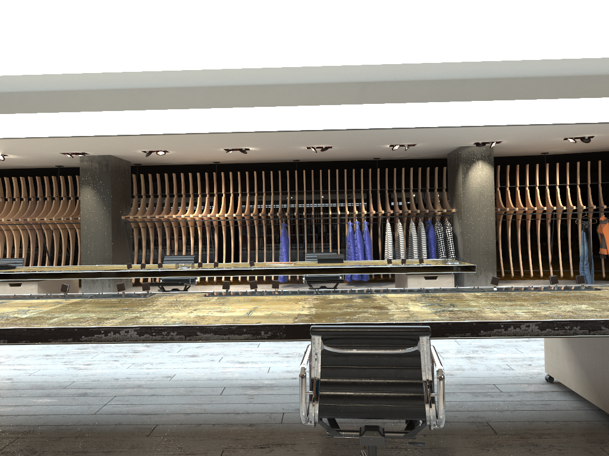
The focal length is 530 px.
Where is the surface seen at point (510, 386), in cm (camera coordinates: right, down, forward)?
(158, 128, 404)

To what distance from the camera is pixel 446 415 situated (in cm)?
346

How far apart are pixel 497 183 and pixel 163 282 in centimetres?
758

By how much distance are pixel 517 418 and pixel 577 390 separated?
612mm

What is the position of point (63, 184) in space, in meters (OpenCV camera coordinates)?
(-5.47, -0.77, 11.98)

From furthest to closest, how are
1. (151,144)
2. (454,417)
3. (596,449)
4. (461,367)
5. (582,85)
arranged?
(151,144) → (582,85) → (461,367) → (454,417) → (596,449)

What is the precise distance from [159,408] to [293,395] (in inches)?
38.1

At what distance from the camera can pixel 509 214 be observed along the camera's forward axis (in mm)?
10945

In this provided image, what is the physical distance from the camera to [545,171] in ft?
56.4

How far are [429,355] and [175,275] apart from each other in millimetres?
5047

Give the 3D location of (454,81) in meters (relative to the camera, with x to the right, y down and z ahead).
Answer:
(1.57, -1.45, 5.52)

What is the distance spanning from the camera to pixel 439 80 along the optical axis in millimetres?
5522

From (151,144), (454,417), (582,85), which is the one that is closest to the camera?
(454,417)

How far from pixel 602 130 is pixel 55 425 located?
29.8ft

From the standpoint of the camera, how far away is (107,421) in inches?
137

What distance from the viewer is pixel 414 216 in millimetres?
11044

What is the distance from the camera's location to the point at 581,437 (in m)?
3.05

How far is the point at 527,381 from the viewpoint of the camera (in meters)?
4.15

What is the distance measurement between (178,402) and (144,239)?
28.2 feet

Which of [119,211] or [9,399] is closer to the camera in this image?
[9,399]

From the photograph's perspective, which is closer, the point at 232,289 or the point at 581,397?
the point at 581,397

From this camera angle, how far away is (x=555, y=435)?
3094 millimetres

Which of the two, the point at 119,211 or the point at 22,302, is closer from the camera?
the point at 22,302
